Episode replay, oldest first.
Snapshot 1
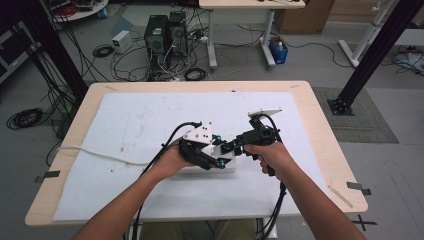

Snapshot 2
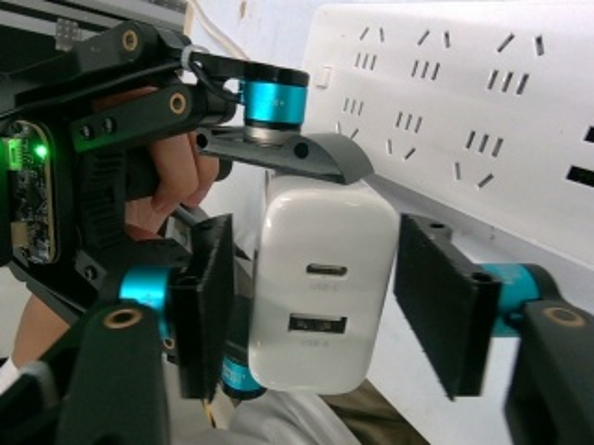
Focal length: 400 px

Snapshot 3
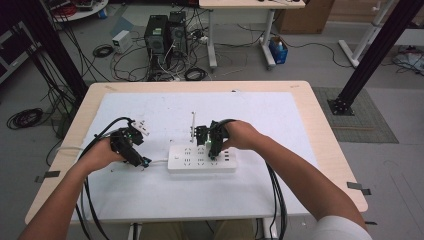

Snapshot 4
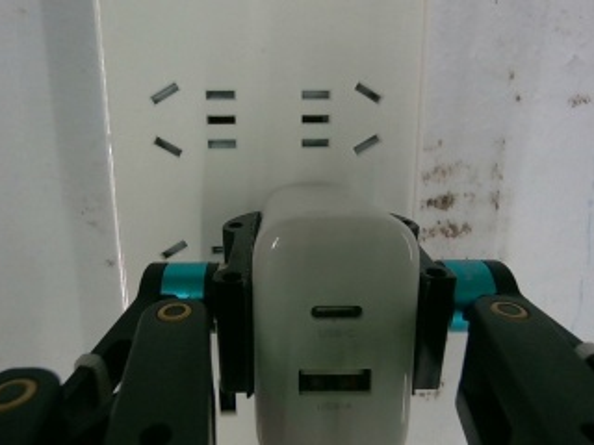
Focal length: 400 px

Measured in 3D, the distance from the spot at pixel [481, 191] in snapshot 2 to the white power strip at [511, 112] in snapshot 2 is three centimetres.
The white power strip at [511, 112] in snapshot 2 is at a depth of sixteen centimetres.
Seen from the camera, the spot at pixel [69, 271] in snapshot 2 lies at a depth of thirteen centimetres.
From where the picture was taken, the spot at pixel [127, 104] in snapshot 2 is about nine centimetres away.
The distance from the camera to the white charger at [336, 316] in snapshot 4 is seven centimetres.
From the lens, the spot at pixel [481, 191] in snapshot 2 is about seventeen centimetres away.
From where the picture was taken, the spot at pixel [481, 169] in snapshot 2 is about seventeen centimetres away.
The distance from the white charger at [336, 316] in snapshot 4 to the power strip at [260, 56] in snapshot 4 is seven centimetres.
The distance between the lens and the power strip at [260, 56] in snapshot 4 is ten centimetres.
